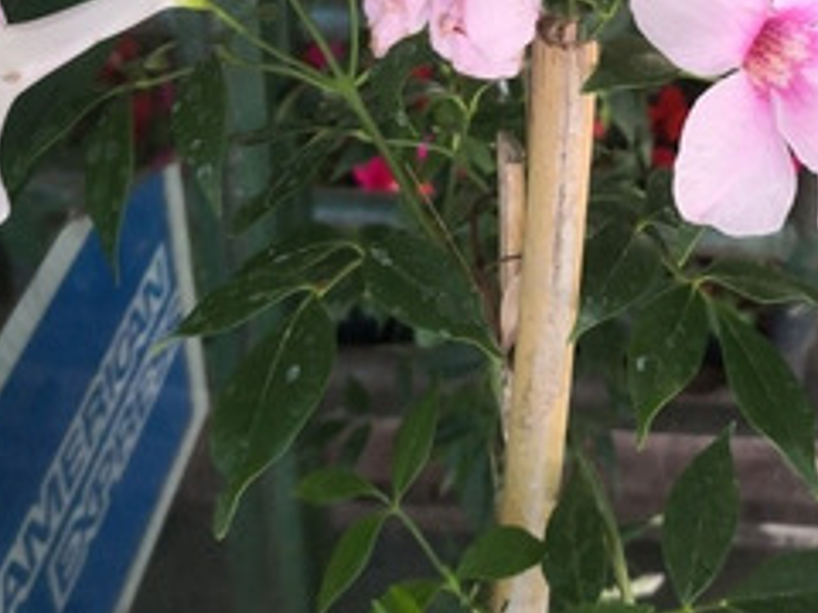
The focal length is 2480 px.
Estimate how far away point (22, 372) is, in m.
0.632
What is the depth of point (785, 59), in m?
0.536
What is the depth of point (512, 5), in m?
0.530
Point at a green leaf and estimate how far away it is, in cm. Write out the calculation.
Position in the image: (270, 403)
Edge pixels: (216, 532), (318, 301)
Size in pixels = sqrt((318 - 216)^2 + (532 - 301)^2) = 253 px
Actual size ≈ 5.8 cm
Depth = focal length * actual size / size in pixels = 2480 * 5.8 / 253 = 56.9 cm
